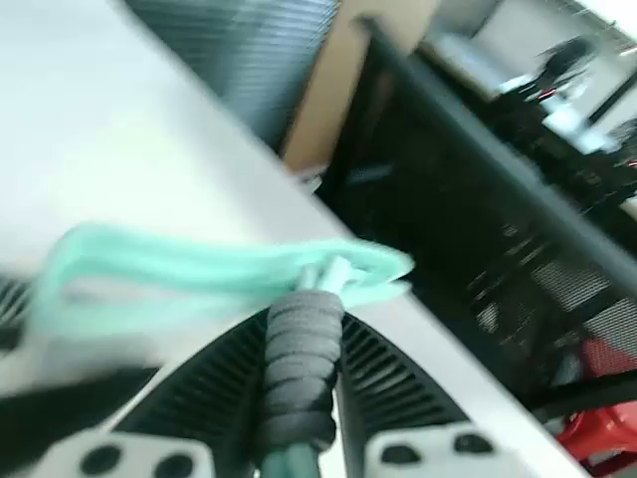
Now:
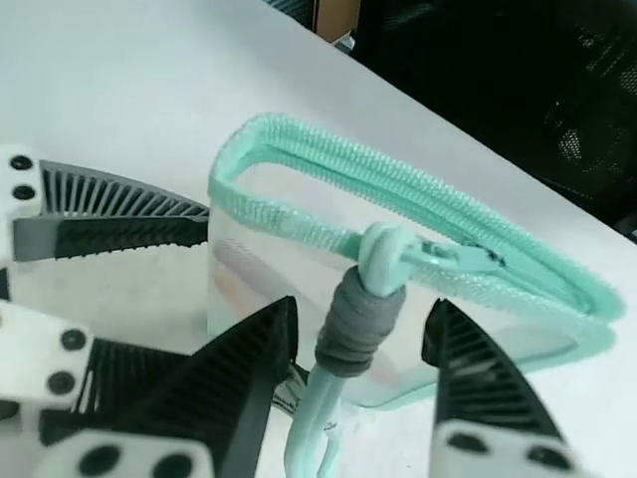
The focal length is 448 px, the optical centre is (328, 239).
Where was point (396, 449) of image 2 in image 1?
out of view
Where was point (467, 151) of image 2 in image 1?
[401, 304]
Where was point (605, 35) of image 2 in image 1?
[528, 232]
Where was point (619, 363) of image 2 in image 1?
out of view
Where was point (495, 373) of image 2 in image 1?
on the gripper
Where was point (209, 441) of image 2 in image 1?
on the gripper
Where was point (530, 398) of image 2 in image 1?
on the gripper
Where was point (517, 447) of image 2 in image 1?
on the gripper
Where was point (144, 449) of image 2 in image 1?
on the gripper
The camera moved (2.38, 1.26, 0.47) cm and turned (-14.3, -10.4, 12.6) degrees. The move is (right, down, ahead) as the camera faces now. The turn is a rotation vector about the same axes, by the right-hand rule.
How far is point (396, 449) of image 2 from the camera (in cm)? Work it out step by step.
Same point in image 1: out of view, so can't triangulate
Estimated depth ~ 29.1 cm
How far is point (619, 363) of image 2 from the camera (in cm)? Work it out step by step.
Same point in image 1: out of view, so can't triangulate
Estimated depth ~ 36.3 cm
